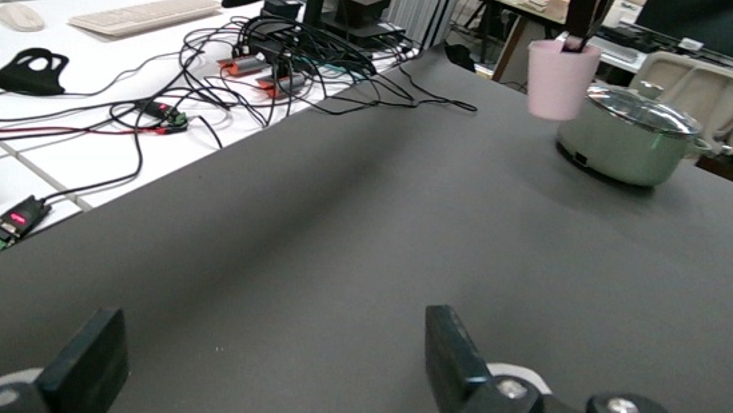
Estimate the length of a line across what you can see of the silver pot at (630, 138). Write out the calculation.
Real span ≈ 18.3 cm
Edges: (620, 179), (650, 99)
Span in pixels = √((650 − 620)² + (179 − 99)²) = 85 px
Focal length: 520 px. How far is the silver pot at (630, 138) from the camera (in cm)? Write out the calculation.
Depth = focal length × real span ÷ span in pixels = 520 × 18.3 ÷ 85 = 112.0 cm
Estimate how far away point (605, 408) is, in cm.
9.7
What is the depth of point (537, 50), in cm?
59.5
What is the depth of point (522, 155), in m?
1.08
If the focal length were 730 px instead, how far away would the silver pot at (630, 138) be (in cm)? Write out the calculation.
Depth = focal length × real span ÷ span in pixels = 730 × 18.3 ÷ 85 = 157.2 cm
